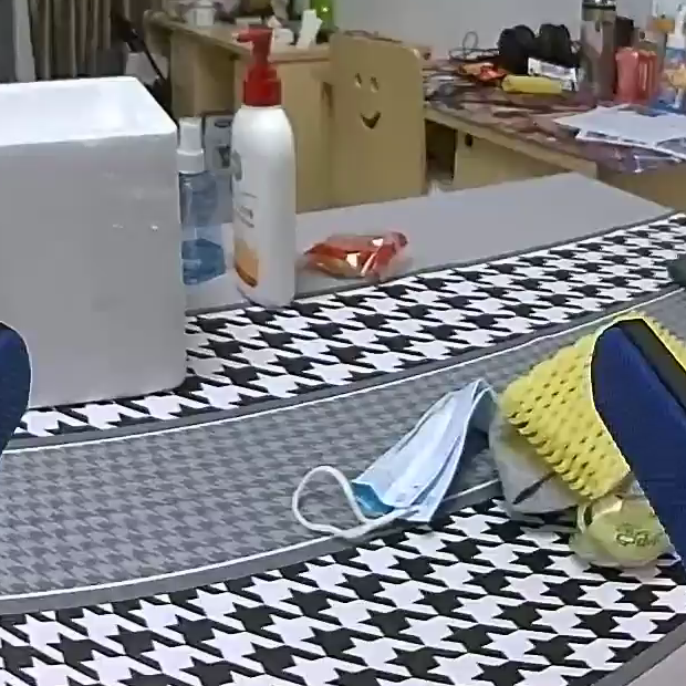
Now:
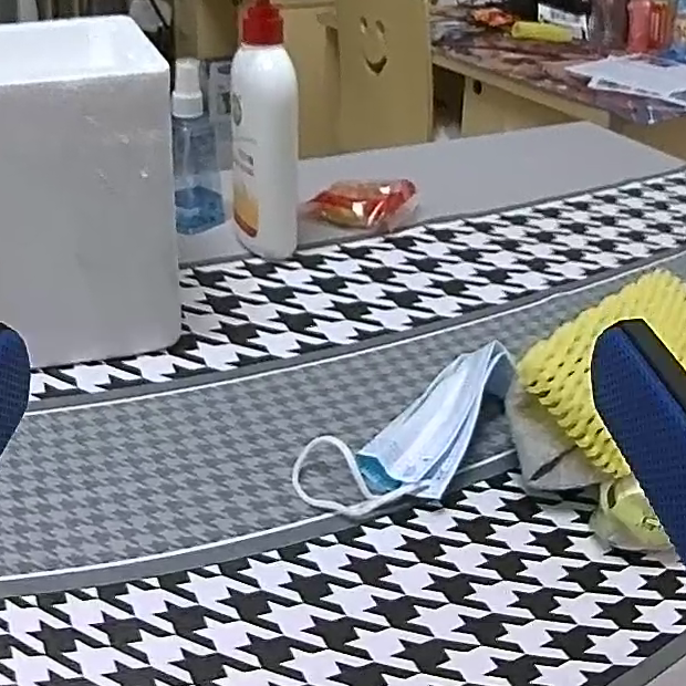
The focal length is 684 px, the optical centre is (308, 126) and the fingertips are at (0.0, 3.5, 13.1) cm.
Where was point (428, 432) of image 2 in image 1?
[418, 462]
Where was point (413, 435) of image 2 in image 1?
[404, 465]
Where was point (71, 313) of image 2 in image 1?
[83, 354]
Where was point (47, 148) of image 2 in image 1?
[60, 200]
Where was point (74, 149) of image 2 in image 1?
[86, 202]
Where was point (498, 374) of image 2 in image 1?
[482, 409]
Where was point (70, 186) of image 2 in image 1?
[85, 236]
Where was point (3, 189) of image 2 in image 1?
[23, 238]
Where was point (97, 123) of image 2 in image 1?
[112, 179]
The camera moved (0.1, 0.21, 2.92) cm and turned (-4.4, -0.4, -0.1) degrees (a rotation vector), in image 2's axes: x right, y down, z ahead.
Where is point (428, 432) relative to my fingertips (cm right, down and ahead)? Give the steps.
In image 1: (418, 462)
Lens distortion: too large to triangulate
Depth ≈ 28.0 cm
Right of the camera ≈ 5.4 cm
Down from the camera ≈ 13.6 cm
From the fingertips = (right, down, depth) - fingertips = (5.4, 13.6, 28.0) - (0.0, 3.5, 13.1) = (5.4, 10.1, 14.9) cm
Would closing now pinch that exact spot? no
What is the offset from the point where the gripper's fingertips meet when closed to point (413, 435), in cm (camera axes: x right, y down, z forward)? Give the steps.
In image 1: (404, 465)
Lens distortion: too large to triangulate
Depth ≈ 28.0 cm
Right of the camera ≈ 4.7 cm
Down from the camera ≈ 13.7 cm
From the fingertips = (right, down, depth) - fingertips = (4.7, 13.7, 28.0) - (0.0, 3.5, 13.1) = (4.7, 10.2, 14.9) cm
Would closing now pinch that exact spot? no
